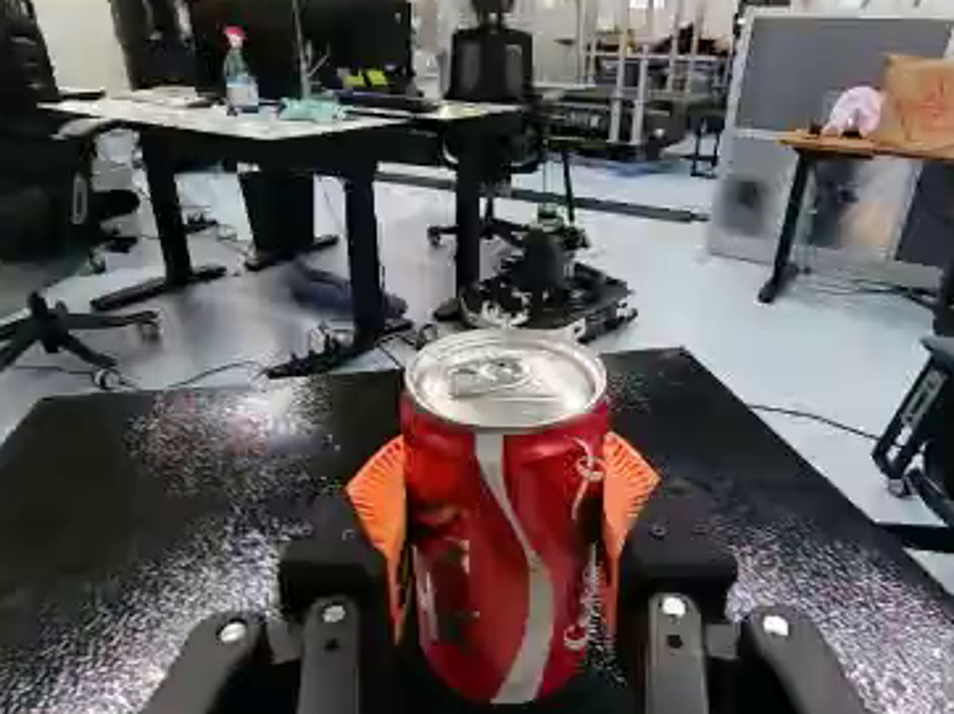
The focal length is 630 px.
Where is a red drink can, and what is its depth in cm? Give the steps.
Location: (512, 607)
Opposite edges: (504, 330), (504, 702)
Span in the image = 702 - 330 = 372 px
Actual span ≈ 11.1 cm
Depth = focal length × actual span / span in the image = 630 × 11.1 / 372 = 18.8 cm
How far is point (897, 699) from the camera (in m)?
0.238
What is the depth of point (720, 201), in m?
3.355
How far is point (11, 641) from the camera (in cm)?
24.3
